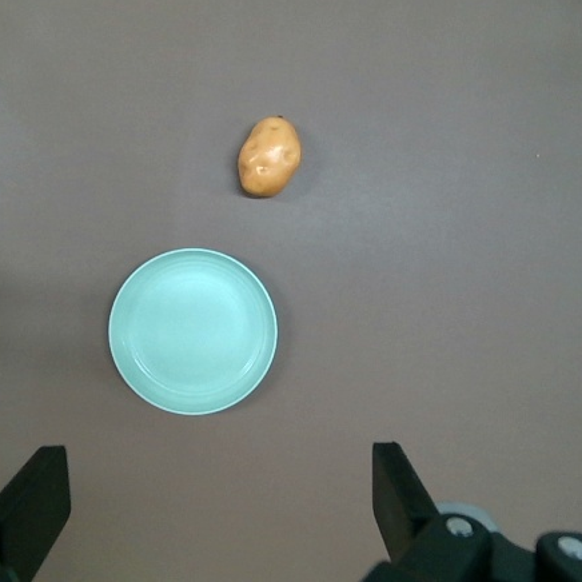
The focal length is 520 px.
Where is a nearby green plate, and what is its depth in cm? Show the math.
Position in the image: (194, 331)
Edge pixels: (108, 331), (276, 331)
Apparent size = 276 − 108 = 168 px
Physical size ≈ 19.8 cm
Distance = focal length × physical size / apparent size = 520 × 19.8 / 168 = 61.3 cm
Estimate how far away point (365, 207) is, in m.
0.629
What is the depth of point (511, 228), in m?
0.636
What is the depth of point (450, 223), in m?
0.633
